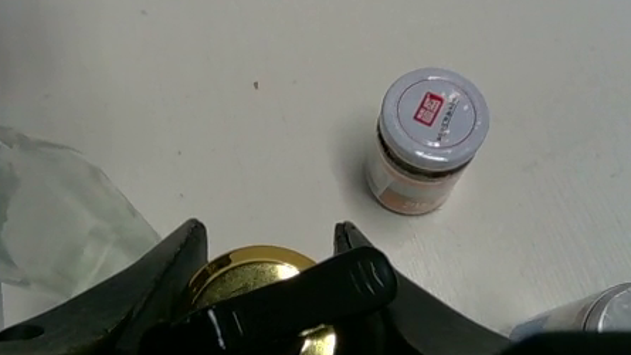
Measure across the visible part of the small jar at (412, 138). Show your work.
True size ~ 5.5 cm
Endpoints: (378, 129), (474, 155)
Size in the image = sqrt((474 - 378)**2 + (155 - 129)**2) = 99 px
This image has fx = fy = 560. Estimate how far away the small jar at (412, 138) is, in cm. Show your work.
Depth = focal length * true size / size in the image = 560 * 5.5 / 99 = 31.1 cm
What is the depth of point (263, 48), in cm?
45.0
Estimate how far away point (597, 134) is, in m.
0.414
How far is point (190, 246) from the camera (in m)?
0.124
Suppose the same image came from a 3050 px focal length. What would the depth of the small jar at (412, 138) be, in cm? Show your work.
Depth = focal length * true size / size in the image = 3050 * 5.5 / 99 = 169.4 cm
